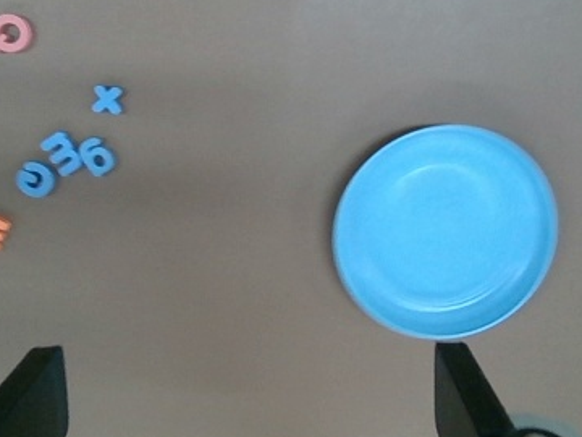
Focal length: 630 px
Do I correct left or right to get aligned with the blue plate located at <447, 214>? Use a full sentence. With respect to the fingers, the blue plate located at <447, 214> is located on the right.
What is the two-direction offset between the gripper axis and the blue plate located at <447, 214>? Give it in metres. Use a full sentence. In the gripper's frame, pointing the fingers straight at the blue plate located at <447, 214> calls for a shift of 0.157m to the right and 0.068m down.
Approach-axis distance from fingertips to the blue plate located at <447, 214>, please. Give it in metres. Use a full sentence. Measured along the approach axis, the fingertips are short of the blue plate located at <447, 214> by 0.405m.
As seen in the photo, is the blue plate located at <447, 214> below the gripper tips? No.
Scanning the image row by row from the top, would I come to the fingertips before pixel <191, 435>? Yes.
